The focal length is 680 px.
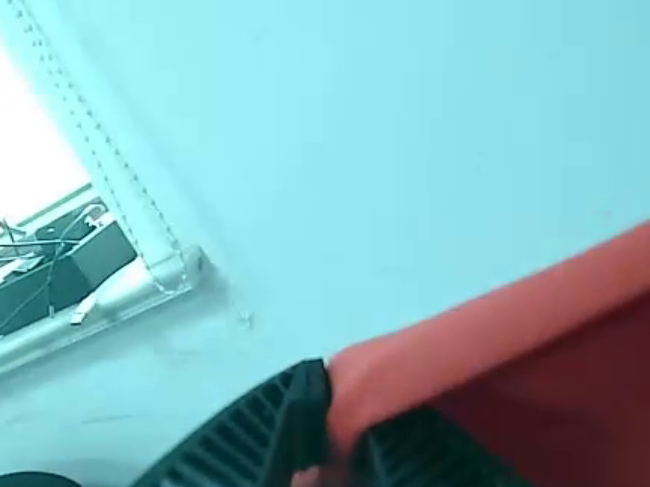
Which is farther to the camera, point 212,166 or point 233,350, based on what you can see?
point 233,350

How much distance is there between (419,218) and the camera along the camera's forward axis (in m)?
0.599

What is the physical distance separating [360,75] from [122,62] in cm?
21.4

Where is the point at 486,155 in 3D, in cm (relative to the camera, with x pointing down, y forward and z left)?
(-7.4, 56.2, -13.5)

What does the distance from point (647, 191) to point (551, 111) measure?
0.335 feet

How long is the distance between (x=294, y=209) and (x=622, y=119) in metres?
0.289

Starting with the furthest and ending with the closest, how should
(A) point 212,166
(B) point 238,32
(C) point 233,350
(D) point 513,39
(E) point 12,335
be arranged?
1. (E) point 12,335
2. (C) point 233,350
3. (A) point 212,166
4. (B) point 238,32
5. (D) point 513,39

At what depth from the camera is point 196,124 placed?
2.036 ft

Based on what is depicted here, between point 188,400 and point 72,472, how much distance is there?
213mm

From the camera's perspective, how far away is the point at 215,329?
70.4 cm

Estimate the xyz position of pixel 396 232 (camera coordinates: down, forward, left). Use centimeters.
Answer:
(-1.0, 61.0, -6.5)

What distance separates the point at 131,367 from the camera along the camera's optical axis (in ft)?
2.469

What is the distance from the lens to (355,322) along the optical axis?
656 mm

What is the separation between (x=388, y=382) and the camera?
0.119m

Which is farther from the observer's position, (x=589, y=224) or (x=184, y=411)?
(x=184, y=411)

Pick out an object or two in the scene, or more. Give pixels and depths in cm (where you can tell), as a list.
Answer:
- red shirt [641,400]
- blind [71,128]: 64.7 cm

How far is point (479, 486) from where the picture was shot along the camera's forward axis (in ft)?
0.312

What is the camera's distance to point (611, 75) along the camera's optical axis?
51.3 centimetres
